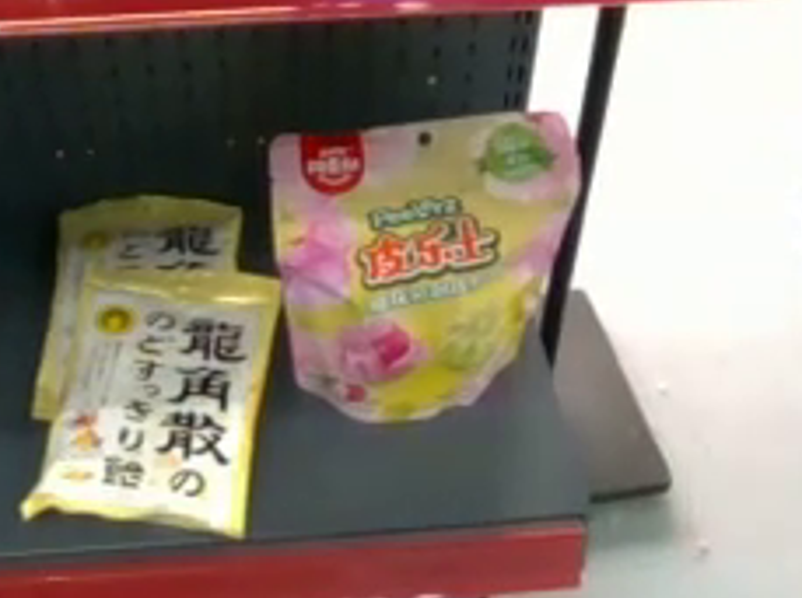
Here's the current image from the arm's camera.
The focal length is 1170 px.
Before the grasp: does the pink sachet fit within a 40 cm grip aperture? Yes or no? yes
